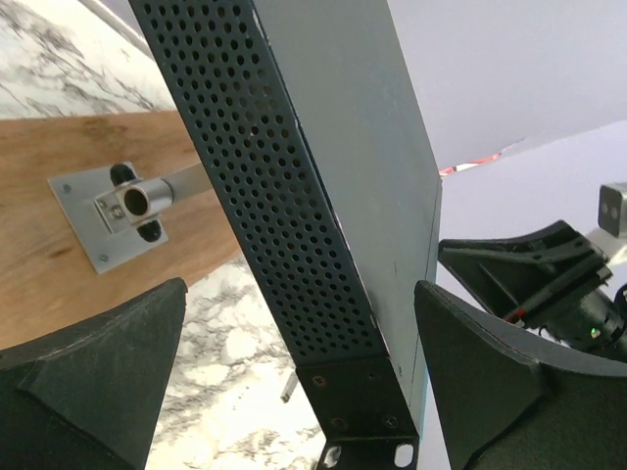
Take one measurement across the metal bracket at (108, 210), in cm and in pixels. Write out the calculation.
Actual span ~ 10.1 cm
Opposite edges: (87, 170), (133, 257)
Span in the image = sqrt((133 - 87)**2 + (257 - 170)**2) = 98 px
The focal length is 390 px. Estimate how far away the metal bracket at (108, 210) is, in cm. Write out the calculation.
Depth = focal length * actual span / span in the image = 390 * 10.1 / 98 = 40.2 cm
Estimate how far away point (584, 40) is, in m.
0.590
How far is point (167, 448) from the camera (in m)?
0.407
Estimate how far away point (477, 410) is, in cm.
9.3
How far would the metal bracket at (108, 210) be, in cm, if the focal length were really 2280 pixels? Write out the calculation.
Depth = focal length * actual span / span in the image = 2280 * 10.1 / 98 = 235.0 cm
